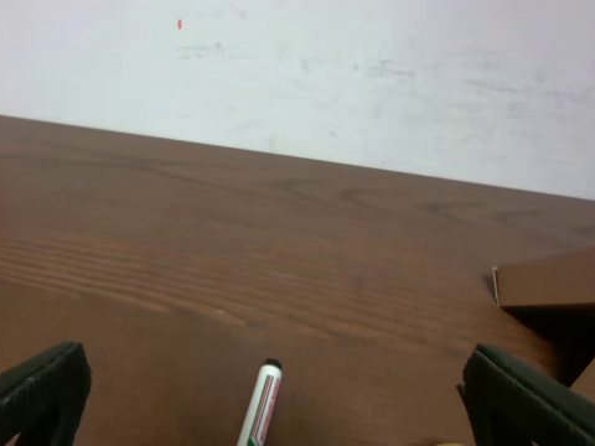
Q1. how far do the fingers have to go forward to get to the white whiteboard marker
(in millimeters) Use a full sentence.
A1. The axial distance from the jaws to the white whiteboard marker is 127 millimetres.

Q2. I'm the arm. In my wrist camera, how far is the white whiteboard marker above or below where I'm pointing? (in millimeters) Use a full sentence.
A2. The up/down move of the end effector in its own frame that lines it up with the white whiteboard marker is 137 millimetres down.

